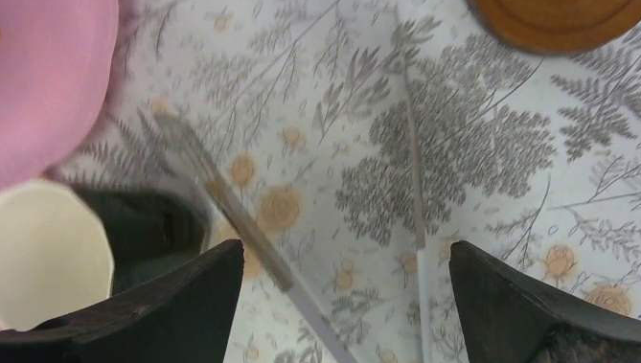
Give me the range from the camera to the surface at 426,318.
Approximately 0.269 metres
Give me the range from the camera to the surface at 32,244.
Approximately 0.217 metres
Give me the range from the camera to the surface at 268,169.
Approximately 0.298 metres
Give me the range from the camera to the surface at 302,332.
Approximately 0.292 metres
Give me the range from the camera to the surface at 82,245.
Approximately 0.206 metres
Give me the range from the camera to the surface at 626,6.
Approximately 0.224 metres
